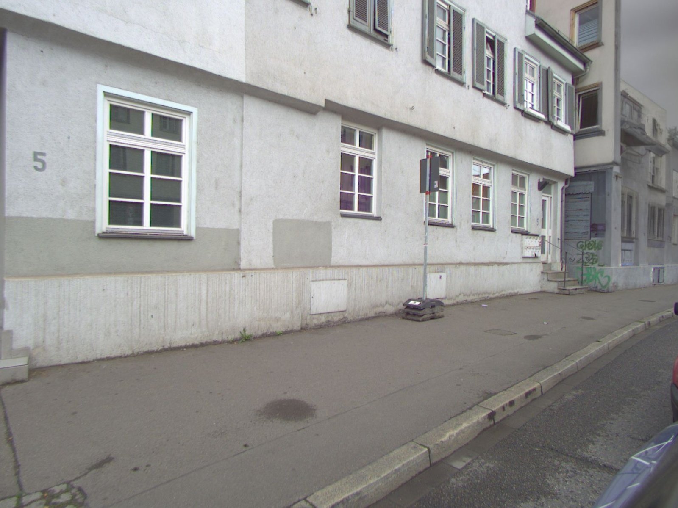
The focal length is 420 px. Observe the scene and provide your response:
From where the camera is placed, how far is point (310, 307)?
6.74 metres

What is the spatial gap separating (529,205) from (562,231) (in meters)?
2.28

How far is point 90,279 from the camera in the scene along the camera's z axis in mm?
4468

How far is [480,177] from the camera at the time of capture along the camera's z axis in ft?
35.5

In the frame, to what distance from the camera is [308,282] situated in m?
6.69

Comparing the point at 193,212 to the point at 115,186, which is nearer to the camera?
the point at 115,186

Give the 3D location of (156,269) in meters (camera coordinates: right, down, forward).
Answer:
(-2.30, 0.18, 5.15)

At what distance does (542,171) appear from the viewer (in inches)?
516

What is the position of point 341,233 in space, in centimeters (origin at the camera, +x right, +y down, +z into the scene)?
(4, -35, 732)

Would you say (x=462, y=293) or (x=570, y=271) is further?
(x=570, y=271)

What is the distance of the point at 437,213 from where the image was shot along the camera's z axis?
958cm

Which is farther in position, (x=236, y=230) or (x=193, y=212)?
(x=236, y=230)

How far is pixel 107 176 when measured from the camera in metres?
4.79

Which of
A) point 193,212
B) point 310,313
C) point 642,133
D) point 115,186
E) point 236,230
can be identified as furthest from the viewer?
point 642,133

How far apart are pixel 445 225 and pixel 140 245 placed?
668 centimetres

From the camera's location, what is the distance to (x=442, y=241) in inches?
376

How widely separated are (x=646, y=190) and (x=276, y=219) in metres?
14.2

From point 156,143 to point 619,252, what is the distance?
14298 mm

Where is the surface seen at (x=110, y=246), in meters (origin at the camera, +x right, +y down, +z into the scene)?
(-2.69, -0.09, 4.76)

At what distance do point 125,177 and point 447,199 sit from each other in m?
7.05

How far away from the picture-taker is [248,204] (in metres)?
6.02

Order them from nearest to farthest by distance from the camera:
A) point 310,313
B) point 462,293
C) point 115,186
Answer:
point 115,186 → point 310,313 → point 462,293

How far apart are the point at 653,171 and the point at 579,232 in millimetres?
3275
